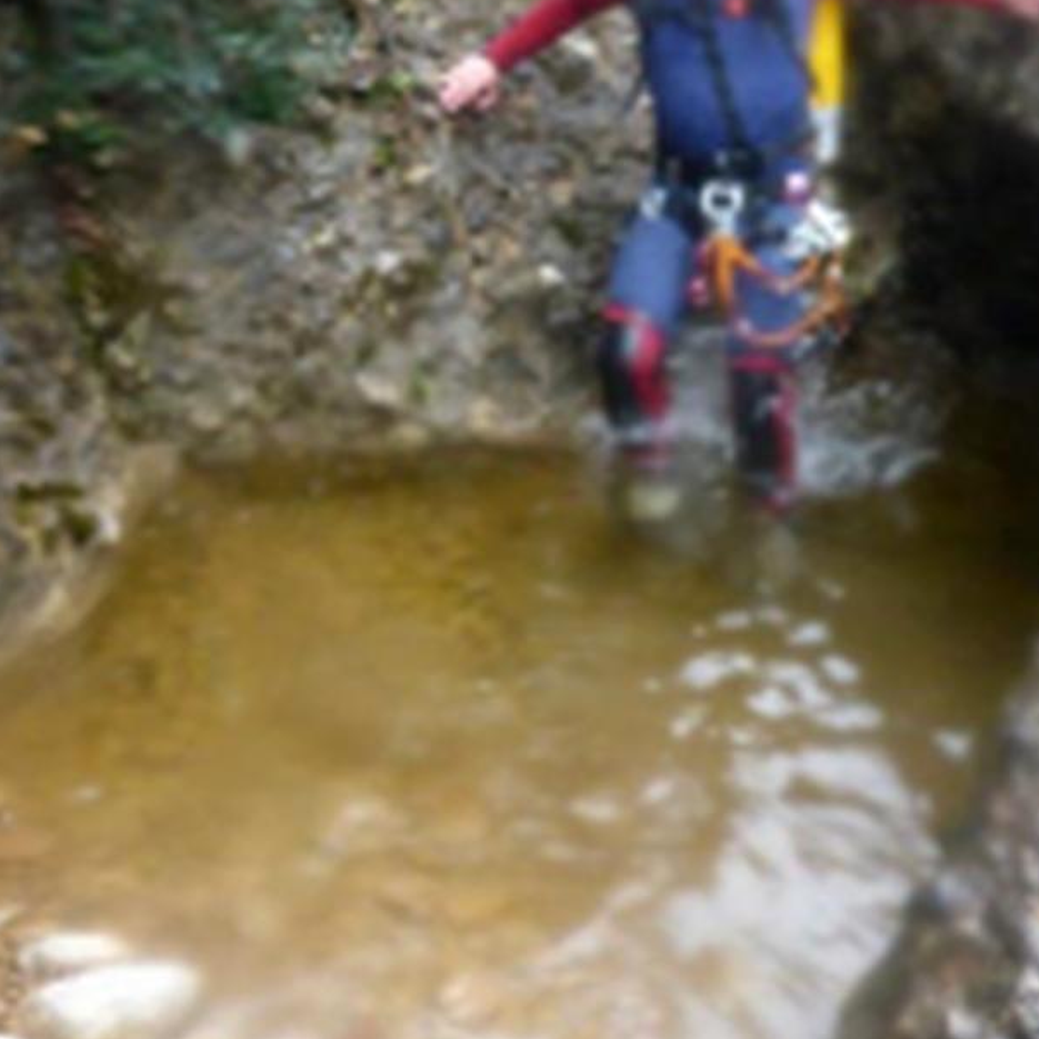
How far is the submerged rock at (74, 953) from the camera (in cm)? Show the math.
Edges: (20, 965), (124, 941)
Physical size ≈ 21.5 cm
Size in pixels = √((124 − 20)² + (965 − 941)²) = 107 px
Focal length ≈ 1540 px
Depth = focal length × physical size ÷ size in pixels = 1540 × 21.5 ÷ 107 = 309.4 cm
